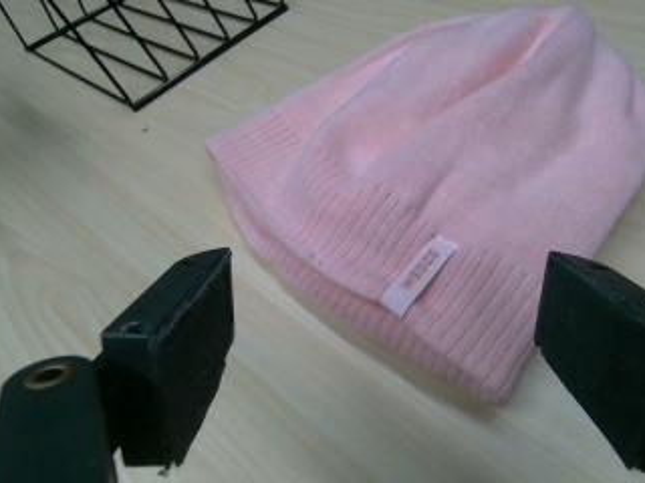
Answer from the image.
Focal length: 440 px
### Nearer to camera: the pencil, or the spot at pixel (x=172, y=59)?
I can't answer that: there isn't a pencil in the photo.

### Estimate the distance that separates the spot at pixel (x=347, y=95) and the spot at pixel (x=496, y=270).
About 5.4 inches.

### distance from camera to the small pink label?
Approximately 6.3 inches.

